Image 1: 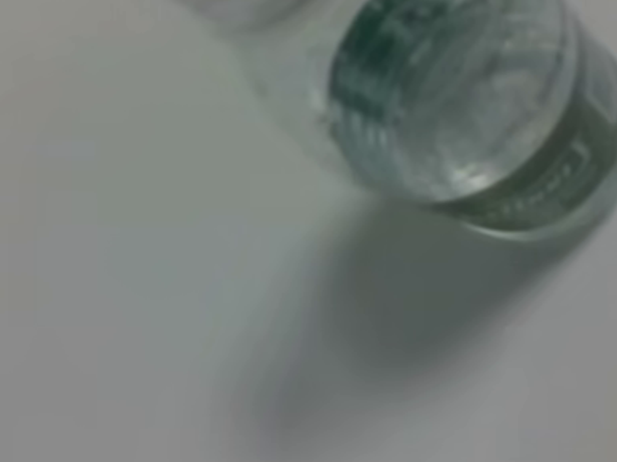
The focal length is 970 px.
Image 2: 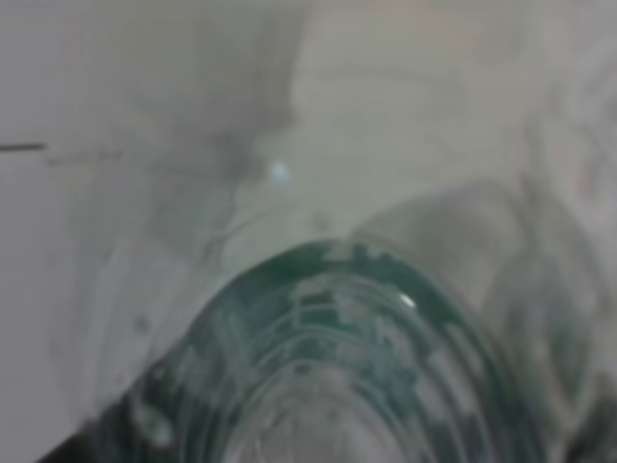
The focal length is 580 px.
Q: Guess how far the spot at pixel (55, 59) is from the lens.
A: approx. 10.2 inches
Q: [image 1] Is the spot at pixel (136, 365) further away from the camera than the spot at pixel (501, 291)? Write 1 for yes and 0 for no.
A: 1
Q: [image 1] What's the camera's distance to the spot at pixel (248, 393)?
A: approx. 12.3 inches
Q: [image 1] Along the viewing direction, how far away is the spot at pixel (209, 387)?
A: approx. 12.6 inches
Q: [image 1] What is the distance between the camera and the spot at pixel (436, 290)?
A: approx. 11.3 inches
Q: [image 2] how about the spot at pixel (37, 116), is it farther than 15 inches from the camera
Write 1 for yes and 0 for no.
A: 0
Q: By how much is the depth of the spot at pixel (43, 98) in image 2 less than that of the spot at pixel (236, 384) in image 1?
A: 2.3 inches
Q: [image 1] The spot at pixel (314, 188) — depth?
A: approx. 12.3 inches
